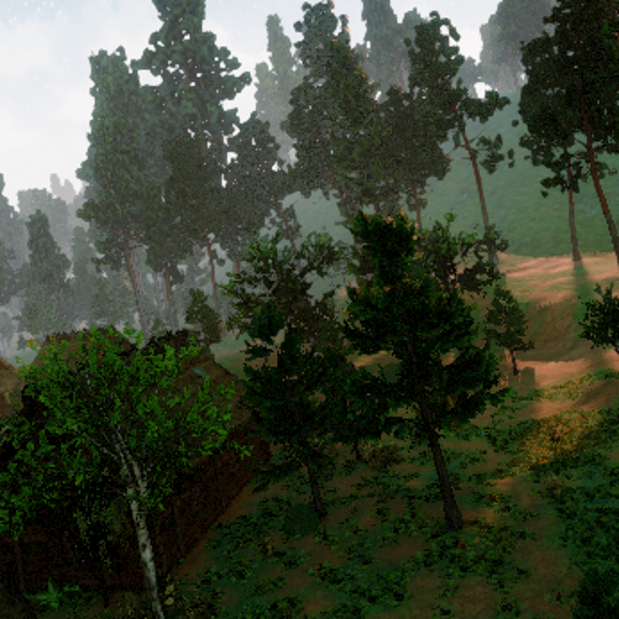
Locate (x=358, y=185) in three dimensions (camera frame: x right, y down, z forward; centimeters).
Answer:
(668, -1725, 7584)

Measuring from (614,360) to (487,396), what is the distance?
910 inches

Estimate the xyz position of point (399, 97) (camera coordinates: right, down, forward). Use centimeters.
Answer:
(1155, -2732, 6993)

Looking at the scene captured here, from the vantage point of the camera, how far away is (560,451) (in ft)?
88.7

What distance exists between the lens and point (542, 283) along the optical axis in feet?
181

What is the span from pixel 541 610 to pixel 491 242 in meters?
51.9

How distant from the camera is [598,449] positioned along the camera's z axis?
24.9 m

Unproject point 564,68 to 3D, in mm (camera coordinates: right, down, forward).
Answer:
(21565, -20514, 46201)

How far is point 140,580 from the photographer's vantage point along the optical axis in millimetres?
23094

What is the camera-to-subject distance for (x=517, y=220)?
79.4 metres

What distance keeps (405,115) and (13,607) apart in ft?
210

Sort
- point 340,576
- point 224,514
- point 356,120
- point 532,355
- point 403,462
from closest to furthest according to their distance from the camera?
point 340,576, point 224,514, point 403,462, point 532,355, point 356,120

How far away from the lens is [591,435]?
27198 mm

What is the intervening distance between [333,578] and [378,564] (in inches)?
62.9

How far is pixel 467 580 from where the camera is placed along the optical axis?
747 inches

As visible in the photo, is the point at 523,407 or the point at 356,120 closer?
the point at 523,407

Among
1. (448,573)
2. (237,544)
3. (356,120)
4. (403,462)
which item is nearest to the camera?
(448,573)

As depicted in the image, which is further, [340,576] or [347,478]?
[347,478]

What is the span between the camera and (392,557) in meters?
21.2

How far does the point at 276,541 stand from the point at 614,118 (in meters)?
42.3

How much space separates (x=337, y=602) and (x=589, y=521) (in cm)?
859

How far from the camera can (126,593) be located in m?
23.0

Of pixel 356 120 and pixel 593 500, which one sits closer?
pixel 593 500
